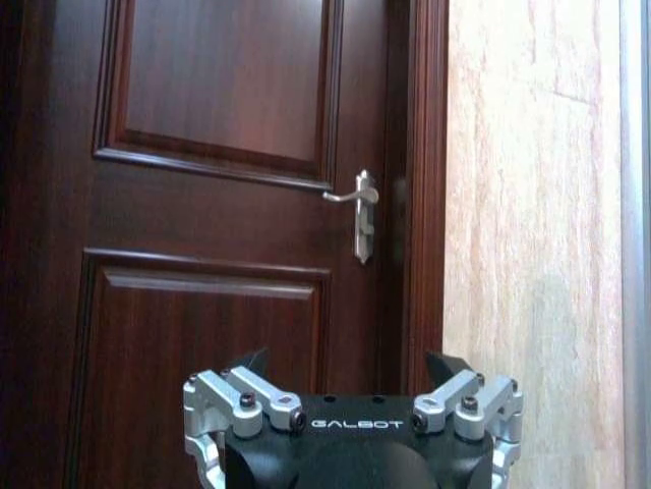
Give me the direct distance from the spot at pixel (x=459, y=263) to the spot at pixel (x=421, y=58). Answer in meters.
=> 0.313 meters.
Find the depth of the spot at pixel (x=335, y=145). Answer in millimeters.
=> 708 millimeters.
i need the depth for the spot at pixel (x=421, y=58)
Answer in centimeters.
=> 65.0 centimeters.
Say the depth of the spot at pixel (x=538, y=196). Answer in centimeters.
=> 72.6 centimeters.
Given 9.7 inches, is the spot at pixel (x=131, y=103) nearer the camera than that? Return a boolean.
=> False
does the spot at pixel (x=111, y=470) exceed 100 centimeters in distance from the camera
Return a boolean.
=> False
